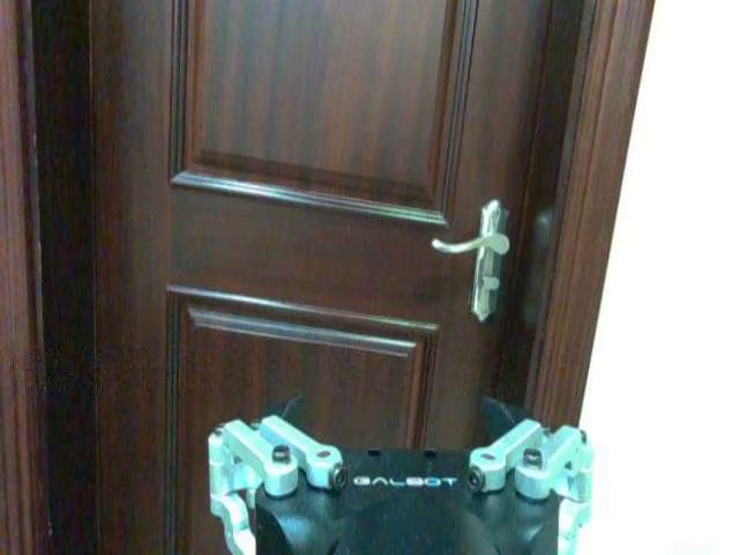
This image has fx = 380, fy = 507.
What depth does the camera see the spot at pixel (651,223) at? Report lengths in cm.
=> 52.6 cm.
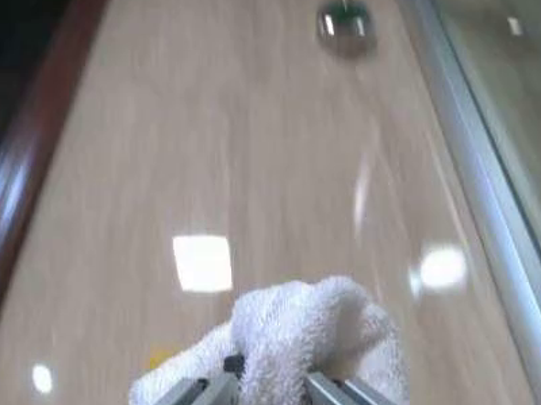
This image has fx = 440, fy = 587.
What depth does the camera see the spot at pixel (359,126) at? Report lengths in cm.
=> 61.3 cm.
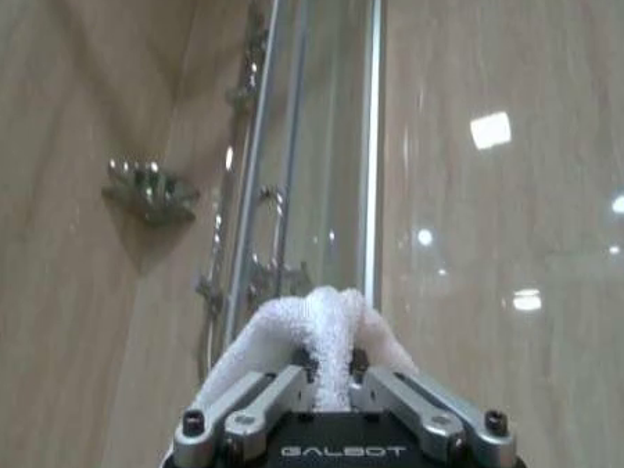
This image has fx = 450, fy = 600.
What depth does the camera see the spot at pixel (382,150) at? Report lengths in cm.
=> 124.5 cm.
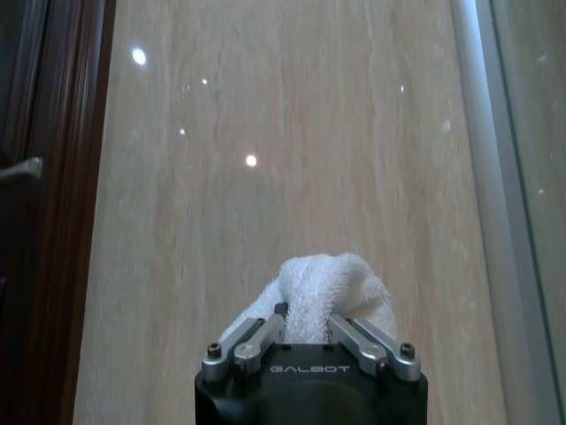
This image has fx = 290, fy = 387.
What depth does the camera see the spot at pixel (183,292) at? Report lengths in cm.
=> 33.8 cm.
